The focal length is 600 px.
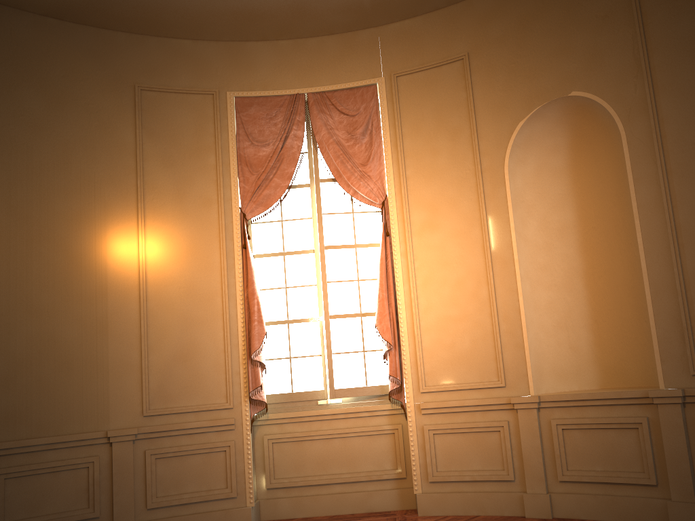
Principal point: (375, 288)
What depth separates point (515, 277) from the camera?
475cm

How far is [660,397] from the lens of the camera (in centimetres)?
397

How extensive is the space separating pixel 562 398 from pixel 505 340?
2.03ft

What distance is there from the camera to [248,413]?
500 cm

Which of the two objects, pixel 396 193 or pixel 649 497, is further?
pixel 396 193

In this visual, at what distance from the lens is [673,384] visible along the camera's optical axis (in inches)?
157

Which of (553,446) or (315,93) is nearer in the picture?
(553,446)

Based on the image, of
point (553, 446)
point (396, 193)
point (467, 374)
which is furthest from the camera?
point (396, 193)

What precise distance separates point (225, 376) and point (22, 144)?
240 cm

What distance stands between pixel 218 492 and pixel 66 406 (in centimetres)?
134

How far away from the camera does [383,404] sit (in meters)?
5.21

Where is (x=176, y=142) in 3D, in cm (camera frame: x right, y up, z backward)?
(-173, 127, -524)

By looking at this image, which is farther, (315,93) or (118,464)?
(315,93)

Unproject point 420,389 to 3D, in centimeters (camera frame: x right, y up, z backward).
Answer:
(37, -83, -494)

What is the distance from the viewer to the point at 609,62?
4400 millimetres

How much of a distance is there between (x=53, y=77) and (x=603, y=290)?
4749 mm

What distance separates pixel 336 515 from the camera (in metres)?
5.09

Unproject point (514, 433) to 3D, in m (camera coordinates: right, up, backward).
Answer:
(1.07, -1.12, -4.65)

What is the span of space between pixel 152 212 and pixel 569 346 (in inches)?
142

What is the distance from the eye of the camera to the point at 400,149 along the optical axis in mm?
5237

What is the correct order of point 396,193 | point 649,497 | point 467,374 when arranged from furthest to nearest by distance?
point 396,193, point 467,374, point 649,497

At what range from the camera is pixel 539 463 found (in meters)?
4.48

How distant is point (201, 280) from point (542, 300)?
9.31 ft
